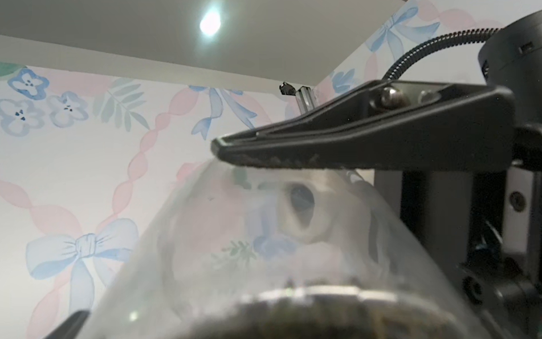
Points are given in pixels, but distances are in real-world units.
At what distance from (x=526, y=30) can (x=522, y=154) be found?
9.6 cm

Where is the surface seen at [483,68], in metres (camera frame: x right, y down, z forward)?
(0.121, -0.054, 0.204)

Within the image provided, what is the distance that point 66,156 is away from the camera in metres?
0.596

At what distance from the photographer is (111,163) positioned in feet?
2.076

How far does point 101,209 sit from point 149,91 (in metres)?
0.230

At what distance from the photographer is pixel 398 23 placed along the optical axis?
74.9cm

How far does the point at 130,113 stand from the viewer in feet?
2.244

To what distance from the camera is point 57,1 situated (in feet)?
5.705

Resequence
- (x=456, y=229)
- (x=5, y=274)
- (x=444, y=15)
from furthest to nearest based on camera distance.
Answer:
(x=444, y=15) → (x=5, y=274) → (x=456, y=229)

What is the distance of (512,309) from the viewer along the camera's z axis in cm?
11.2

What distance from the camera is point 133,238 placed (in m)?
0.608

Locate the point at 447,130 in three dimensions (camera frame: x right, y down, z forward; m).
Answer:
(0.047, -0.010, 0.098)

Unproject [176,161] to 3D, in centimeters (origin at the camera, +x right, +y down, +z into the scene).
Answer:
(-16.6, -1.8, 70.1)

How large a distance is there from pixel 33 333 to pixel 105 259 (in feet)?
0.356

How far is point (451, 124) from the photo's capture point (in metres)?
0.098

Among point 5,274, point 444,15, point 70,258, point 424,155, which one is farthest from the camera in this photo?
point 444,15

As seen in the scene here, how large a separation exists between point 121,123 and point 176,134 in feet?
0.328

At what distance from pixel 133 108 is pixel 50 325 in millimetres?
330

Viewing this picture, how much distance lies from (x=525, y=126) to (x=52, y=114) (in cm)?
64.8

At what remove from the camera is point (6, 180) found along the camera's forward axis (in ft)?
1.776

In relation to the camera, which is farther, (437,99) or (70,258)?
(70,258)

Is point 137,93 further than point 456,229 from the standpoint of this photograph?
Yes
